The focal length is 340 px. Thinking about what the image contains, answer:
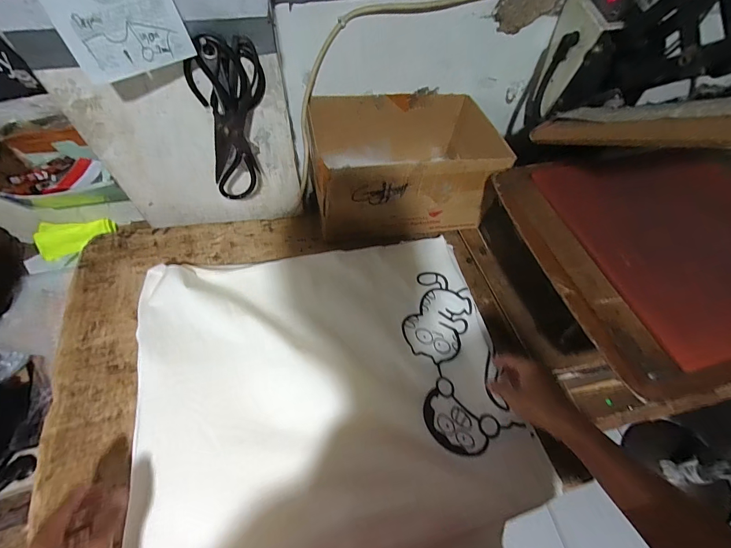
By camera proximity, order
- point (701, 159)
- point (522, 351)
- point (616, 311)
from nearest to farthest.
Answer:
point (616, 311), point (522, 351), point (701, 159)

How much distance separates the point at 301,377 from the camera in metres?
0.519

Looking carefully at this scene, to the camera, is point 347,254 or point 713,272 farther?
point 713,272

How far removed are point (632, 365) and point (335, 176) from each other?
0.511 meters

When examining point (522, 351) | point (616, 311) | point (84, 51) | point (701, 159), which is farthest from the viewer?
point (701, 159)

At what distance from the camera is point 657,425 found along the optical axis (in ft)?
4.107

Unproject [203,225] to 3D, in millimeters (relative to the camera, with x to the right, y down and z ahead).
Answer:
(-327, -99, 685)

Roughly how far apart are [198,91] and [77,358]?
43.8 centimetres

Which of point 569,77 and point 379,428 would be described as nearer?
point 379,428

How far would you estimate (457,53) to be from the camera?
0.697m

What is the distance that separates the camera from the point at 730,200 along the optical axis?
692 mm

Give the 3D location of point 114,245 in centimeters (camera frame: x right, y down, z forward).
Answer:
(-46.1, -5.2, 62.4)

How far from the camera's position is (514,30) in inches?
27.10

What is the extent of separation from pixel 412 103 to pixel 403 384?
60.0cm

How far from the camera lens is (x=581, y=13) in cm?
62.3

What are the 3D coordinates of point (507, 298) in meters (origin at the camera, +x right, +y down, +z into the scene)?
(0.287, 0.050, 0.687)

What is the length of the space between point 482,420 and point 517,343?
167mm

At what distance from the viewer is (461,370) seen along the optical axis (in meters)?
0.585

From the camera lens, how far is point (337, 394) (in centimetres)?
51.6

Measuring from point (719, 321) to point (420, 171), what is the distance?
0.764 meters

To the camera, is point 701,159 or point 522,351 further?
point 701,159

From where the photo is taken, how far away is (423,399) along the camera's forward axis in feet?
1.801

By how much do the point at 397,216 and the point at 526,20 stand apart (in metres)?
0.467
